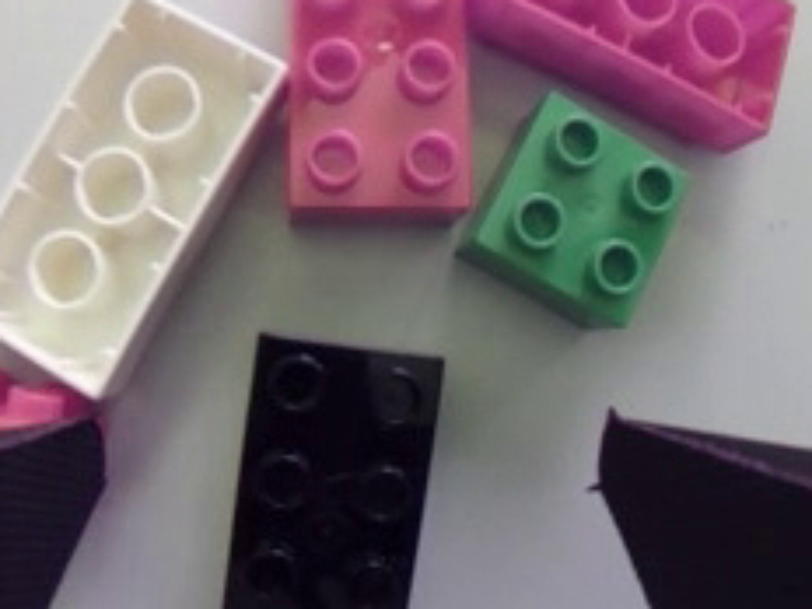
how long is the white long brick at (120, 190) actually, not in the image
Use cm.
6 cm.
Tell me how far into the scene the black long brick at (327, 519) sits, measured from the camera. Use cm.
12 cm.
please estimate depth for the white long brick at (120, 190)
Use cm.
13 cm.
